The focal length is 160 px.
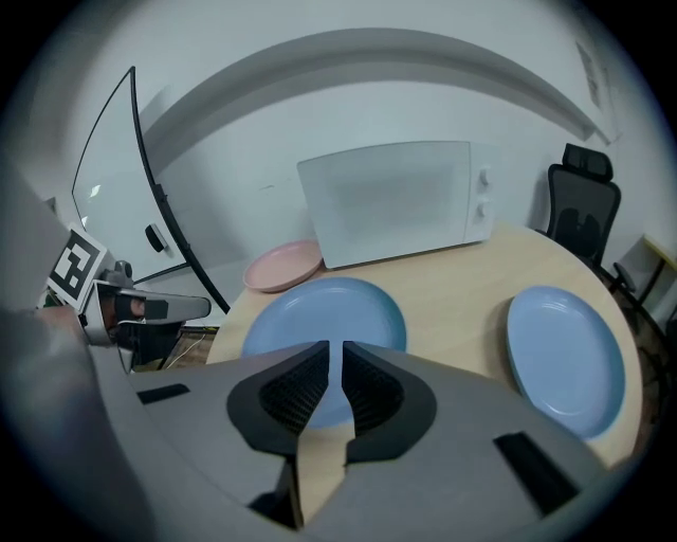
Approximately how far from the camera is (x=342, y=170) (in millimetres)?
261

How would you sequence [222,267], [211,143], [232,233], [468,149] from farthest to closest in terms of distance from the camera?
[222,267]
[232,233]
[211,143]
[468,149]

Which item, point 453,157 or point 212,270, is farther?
point 212,270

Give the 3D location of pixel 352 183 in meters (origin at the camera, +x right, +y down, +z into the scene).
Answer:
(0.029, -0.151, 0.273)

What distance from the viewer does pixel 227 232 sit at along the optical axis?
751mm

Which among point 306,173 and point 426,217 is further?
point 426,217

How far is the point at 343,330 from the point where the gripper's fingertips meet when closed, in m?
0.148

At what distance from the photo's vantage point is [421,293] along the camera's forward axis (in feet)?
0.888

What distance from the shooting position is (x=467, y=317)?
206mm

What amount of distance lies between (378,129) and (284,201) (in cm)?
50.1

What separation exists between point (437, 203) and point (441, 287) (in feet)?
0.562

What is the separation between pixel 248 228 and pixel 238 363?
82.3 centimetres

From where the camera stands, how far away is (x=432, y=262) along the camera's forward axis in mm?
332

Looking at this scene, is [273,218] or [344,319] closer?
[344,319]

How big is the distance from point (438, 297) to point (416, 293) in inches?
1.59

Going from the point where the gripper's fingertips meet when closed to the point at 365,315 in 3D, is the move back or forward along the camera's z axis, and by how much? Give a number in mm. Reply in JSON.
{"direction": "forward", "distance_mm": 148}

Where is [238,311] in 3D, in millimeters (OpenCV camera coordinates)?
(-235, 109, 340)

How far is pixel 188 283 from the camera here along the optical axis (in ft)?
2.924

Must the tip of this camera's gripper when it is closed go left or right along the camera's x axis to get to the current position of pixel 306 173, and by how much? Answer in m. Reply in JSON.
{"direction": "left", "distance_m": 0.048}

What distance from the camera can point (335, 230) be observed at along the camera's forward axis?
32.4 cm

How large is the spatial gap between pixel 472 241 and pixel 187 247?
91.0 centimetres

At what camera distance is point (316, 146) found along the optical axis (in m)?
0.552

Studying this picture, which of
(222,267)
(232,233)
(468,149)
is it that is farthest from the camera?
(222,267)

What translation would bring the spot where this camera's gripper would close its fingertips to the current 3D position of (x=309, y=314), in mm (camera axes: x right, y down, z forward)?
(-43, 36, 176)

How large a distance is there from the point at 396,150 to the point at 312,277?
1.045 feet

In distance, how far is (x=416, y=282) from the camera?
296 mm

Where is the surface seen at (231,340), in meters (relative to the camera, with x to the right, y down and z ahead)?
(-0.214, 0.151, 0.273)
